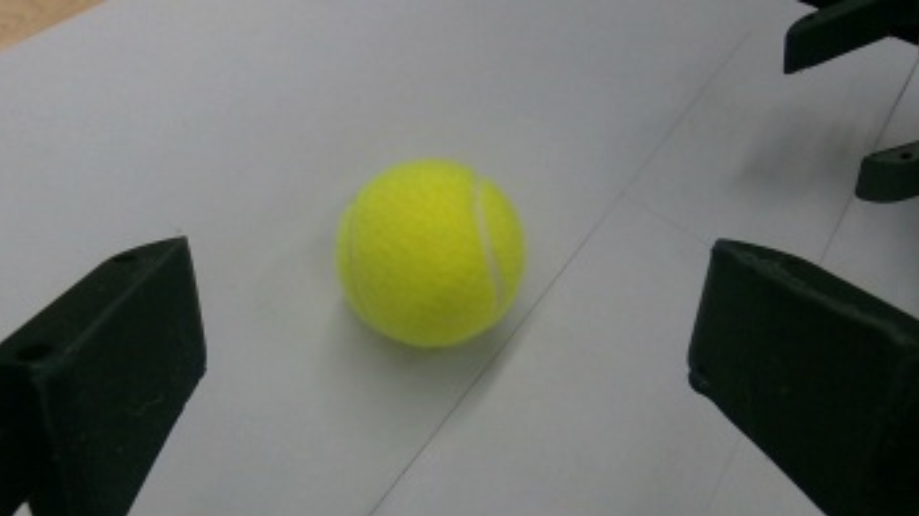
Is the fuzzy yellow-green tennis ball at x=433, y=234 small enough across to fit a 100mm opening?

Yep

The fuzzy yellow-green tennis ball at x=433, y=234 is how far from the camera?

Roughly 179mm

